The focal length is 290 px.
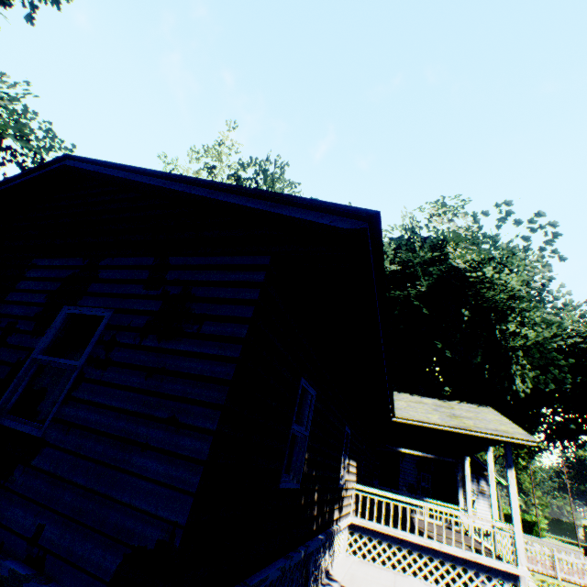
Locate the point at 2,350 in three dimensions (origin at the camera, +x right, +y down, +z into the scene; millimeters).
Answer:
(-4197, 826, 4230)

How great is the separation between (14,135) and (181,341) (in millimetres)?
28824

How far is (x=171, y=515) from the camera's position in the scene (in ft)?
7.95

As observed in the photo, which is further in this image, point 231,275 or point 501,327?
point 501,327

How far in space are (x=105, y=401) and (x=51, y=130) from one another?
97.7 feet

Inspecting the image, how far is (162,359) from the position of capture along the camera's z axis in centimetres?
329

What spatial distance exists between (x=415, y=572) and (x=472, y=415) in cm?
597

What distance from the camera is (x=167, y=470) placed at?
8.63ft

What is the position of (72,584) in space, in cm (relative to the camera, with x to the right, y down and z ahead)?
(-178, 234, 236)

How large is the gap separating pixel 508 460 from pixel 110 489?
11.7m

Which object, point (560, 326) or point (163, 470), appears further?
point (560, 326)

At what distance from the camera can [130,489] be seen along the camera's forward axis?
263 centimetres

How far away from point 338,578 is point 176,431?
26.1ft

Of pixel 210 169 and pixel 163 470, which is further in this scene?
pixel 210 169

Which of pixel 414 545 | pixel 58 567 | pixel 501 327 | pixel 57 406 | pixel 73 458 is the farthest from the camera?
pixel 501 327

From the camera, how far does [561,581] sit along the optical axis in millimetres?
14938

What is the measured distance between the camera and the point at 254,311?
3.31 meters

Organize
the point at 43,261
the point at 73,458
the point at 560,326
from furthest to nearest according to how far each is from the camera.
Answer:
the point at 560,326
the point at 43,261
the point at 73,458

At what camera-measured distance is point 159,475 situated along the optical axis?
2.62 metres

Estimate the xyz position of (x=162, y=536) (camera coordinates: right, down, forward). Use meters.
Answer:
(-1.05, 1.95, 2.36)

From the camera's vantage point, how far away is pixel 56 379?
10516 millimetres

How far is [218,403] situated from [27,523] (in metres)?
2.09

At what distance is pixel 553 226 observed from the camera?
1864cm
